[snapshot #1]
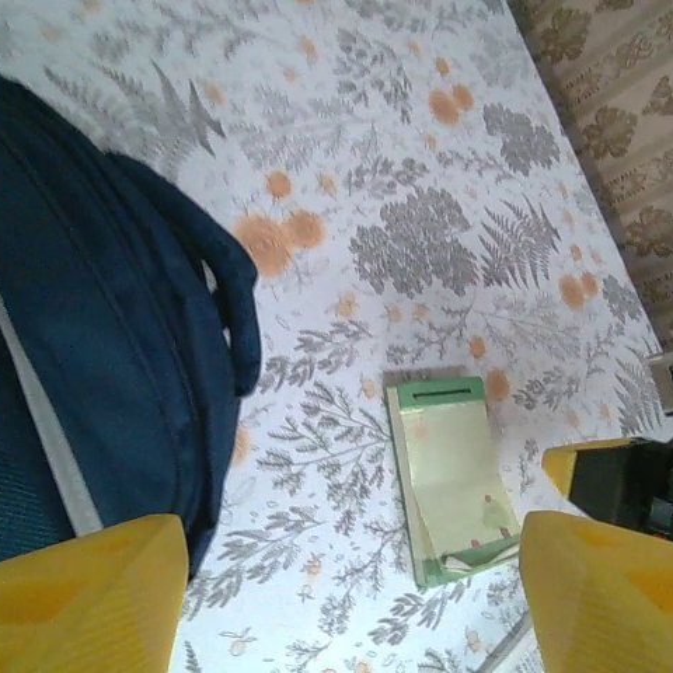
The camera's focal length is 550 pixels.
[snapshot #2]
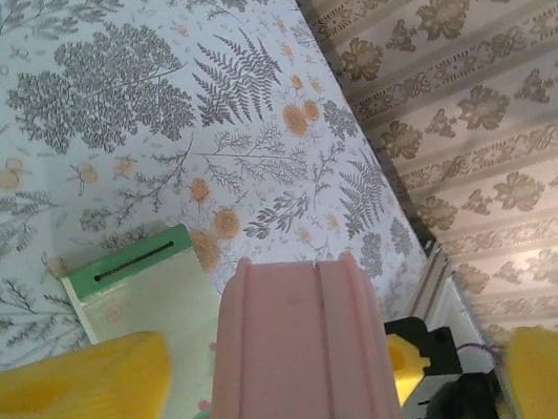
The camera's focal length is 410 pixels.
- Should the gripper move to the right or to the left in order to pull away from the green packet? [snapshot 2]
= right
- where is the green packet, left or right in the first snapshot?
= right
